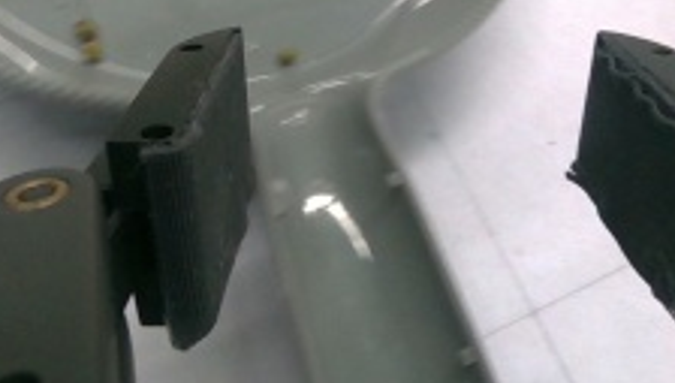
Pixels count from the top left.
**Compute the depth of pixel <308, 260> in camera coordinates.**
Around 14.7 cm.

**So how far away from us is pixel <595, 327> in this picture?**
Around 15.4 cm.

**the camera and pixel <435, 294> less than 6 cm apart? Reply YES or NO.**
NO.

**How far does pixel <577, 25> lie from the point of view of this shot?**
Around 19.0 cm.

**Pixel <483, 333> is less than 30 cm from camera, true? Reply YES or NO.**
YES.

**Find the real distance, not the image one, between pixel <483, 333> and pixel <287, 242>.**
Around 4.9 cm.

